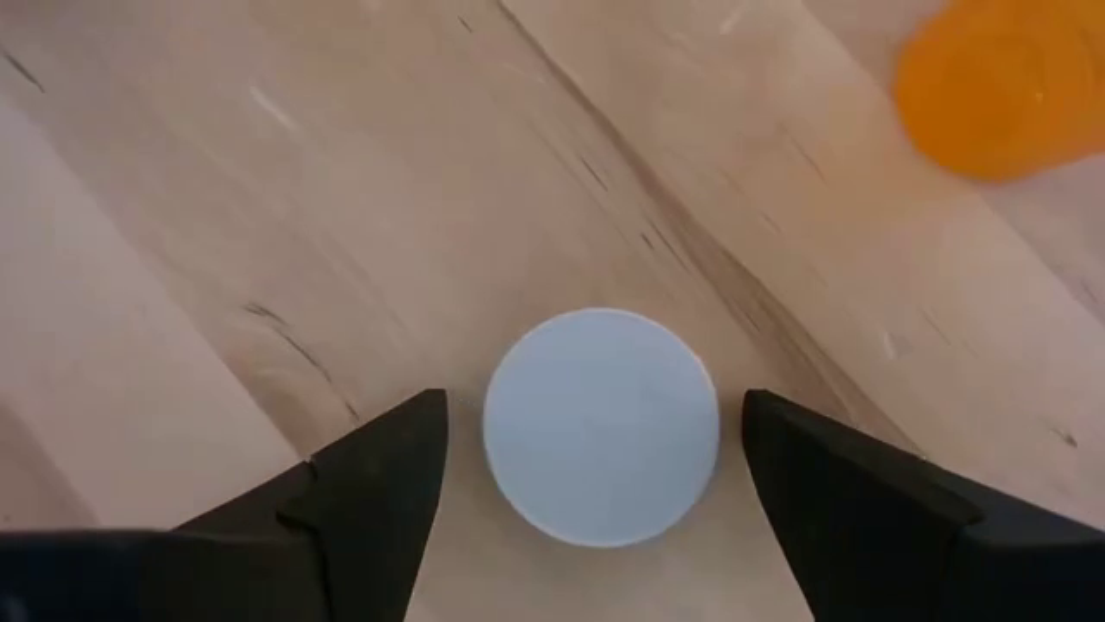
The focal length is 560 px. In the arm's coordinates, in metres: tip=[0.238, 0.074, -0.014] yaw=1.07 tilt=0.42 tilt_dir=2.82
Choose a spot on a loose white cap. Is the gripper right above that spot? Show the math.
Loose white cap: pixel (599, 425)
Where the gripper would land: (603, 410)
Offset right in the picture ≈ -0.001 m
Offset up in the picture ≈ -0.002 m
Picture right, in the arm's axes = (cos(yaw), sin(yaw)) = (cos(1.07), sin(1.07)) = (0.480, 0.877)
Picture up, in the arm's axes = (-sin(yaw), cos(yaw)) = (-0.877, 0.480)
Move = offset right × picture right + offset up × picture up = -0.001 × (0.480, 0.877) + (-0.002) × (-0.877, 0.480) = (0.001, -0.002) m
Goal = tip + move = (0.238, 0.074) + (0.001, -0.002) = (0.239, 0.072) m
Length of the move = √(0.001² + (-0.002)²) = 0.002 m
Lined up (within 0.02 m)? 0.002 < 0.02, so yes
